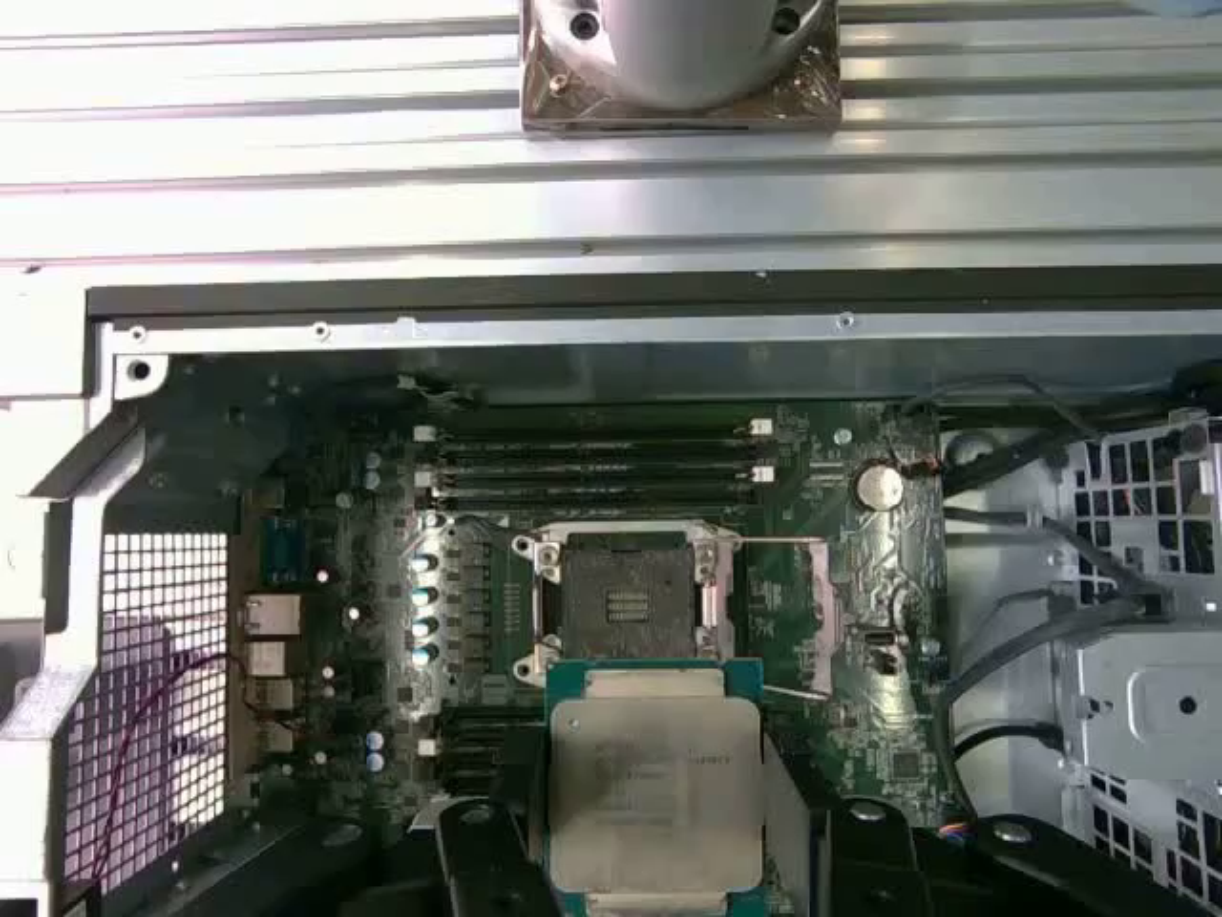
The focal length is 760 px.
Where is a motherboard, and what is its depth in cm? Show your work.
Pixel: (461, 545)
Opposite edges: (247, 617), (941, 607)
Span in the image = sqrt((941 - 247)^2 + (617 - 607)^2) = 694 px
True span: about 30.0 cm
Distance = focal length * true span / span in the image = 760 * 30.0 / 694 = 32.9 cm
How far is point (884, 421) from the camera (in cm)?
34.3
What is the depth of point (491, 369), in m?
0.295
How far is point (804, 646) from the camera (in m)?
0.337
